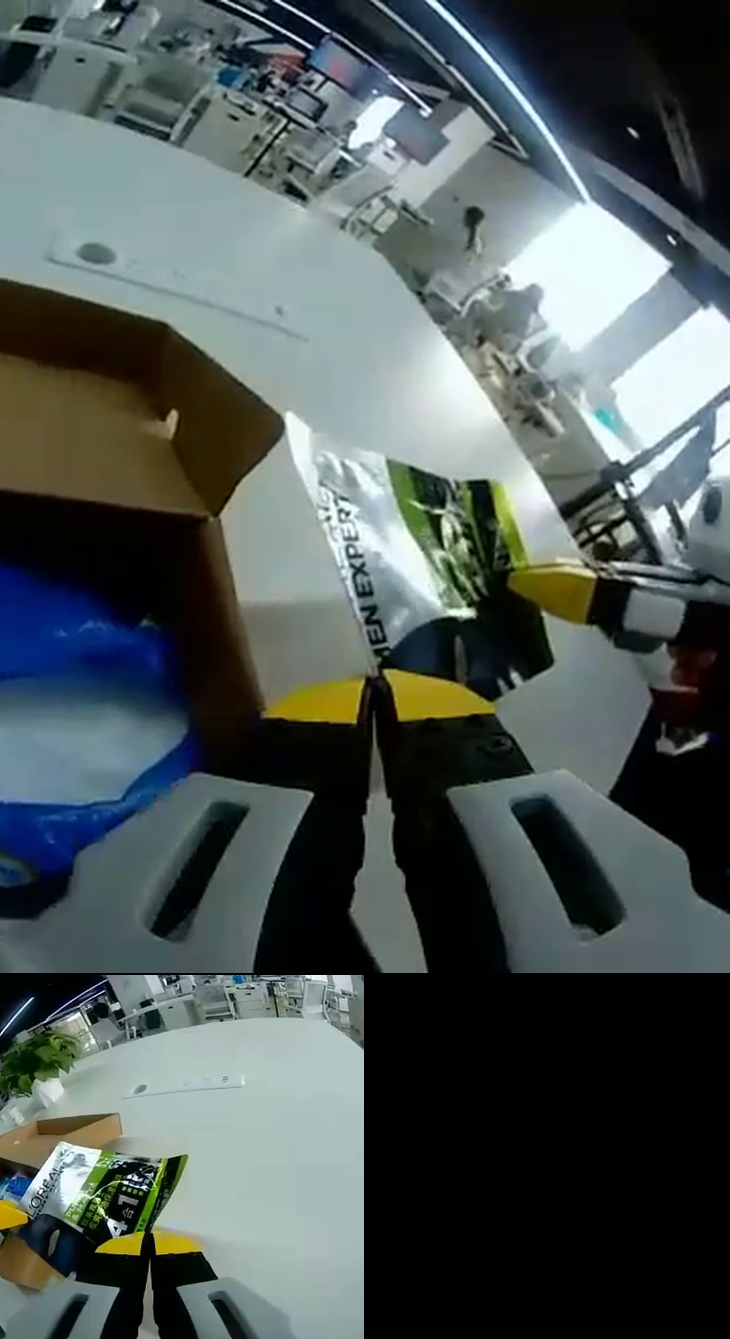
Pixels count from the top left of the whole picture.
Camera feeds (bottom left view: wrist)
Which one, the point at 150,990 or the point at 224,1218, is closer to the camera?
the point at 224,1218

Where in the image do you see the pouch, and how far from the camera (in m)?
(108, 1188), 0.150 m

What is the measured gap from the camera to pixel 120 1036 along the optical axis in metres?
2.728

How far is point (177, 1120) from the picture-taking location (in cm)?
34.3

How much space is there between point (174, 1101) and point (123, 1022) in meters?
3.627

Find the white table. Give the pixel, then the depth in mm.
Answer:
(296,1140), 246 mm

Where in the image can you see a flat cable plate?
(183,1084)

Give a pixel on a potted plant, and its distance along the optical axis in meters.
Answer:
(39, 1060), 0.492 meters

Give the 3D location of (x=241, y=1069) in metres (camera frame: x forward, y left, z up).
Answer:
(0.406, -0.141, 0.193)

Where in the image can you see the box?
(46, 1136)

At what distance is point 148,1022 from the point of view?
332.3 centimetres

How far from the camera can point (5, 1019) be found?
273.0cm

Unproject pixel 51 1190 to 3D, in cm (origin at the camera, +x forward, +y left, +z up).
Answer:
(16.0, 12.4, -3.5)

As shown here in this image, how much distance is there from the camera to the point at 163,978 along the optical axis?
4040 mm

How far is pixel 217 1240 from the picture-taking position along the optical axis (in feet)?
0.637

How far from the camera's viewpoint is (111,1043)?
2.328 meters

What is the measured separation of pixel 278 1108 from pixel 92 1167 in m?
0.289

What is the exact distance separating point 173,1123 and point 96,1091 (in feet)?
1.220

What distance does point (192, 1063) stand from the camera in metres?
0.489

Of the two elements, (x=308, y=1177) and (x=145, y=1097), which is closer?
(x=308, y=1177)

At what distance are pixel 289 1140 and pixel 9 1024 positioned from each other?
6.785m

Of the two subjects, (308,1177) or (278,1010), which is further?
(278,1010)
